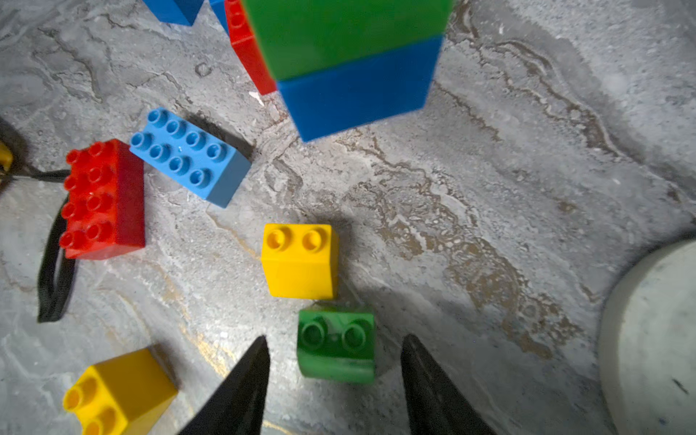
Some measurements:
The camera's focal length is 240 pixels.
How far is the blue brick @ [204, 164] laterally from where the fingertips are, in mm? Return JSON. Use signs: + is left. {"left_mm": 76}
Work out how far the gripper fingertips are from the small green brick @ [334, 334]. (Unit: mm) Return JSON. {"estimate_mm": 7}
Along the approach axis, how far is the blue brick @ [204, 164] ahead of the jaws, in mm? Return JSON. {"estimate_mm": 71}
